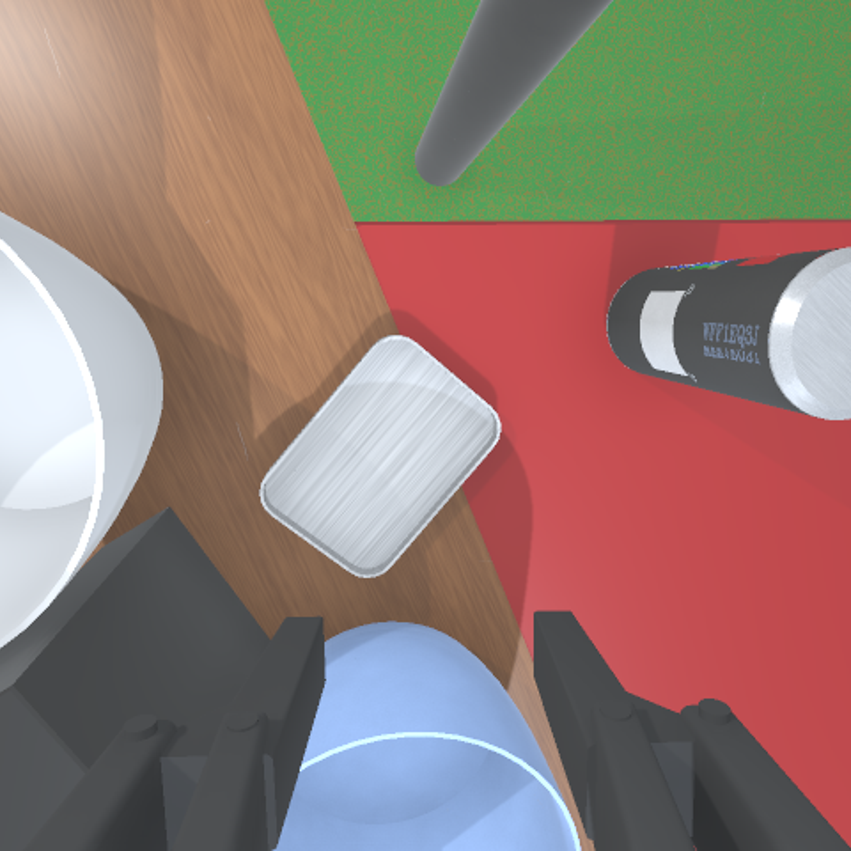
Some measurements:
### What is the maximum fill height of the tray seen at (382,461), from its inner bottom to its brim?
About 0.3 inches.

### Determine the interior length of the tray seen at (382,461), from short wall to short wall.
About 4.1 inches.

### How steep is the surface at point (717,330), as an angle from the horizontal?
About 90 deg.

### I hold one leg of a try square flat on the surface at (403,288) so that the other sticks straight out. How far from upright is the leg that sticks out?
About 0 deg.

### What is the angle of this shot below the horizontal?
About 77 deg.

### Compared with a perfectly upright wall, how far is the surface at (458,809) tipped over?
About 16 deg.

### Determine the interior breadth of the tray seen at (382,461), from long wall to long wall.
About 2.9 inches.

